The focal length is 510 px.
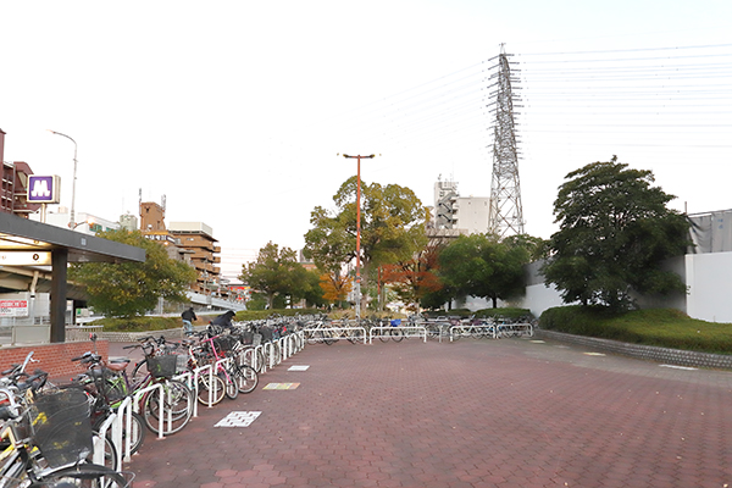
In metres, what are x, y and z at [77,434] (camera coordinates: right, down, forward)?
(-2.07, 1.37, 3.66)

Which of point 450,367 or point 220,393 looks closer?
point 220,393

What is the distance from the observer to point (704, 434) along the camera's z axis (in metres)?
7.02

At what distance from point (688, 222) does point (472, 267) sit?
1653 centimetres

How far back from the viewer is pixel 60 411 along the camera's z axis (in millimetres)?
3549

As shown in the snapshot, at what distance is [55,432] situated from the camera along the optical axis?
3520 millimetres

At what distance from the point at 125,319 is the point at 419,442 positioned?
22.4m

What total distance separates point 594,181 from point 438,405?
13.9m

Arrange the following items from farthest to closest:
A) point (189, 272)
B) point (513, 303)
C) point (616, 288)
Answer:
point (513, 303) → point (189, 272) → point (616, 288)

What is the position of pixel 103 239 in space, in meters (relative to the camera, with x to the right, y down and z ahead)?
(-6.84, -0.11, 13.25)

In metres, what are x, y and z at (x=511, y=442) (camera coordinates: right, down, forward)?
(1.87, 2.54, 6.53)

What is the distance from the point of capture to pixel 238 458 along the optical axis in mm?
5719

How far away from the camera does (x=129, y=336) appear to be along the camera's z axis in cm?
2294

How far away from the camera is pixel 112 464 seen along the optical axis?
461 centimetres

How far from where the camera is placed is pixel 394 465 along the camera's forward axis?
18.2 feet

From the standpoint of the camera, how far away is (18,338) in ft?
38.0

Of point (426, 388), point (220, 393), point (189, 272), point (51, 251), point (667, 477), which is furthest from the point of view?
point (189, 272)

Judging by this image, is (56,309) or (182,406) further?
(56,309)

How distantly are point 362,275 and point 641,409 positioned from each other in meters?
23.8

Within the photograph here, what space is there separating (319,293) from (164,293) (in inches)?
1353

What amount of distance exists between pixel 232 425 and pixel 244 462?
5.66 ft

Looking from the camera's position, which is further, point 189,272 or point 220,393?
point 189,272

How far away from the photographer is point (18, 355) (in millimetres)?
11000
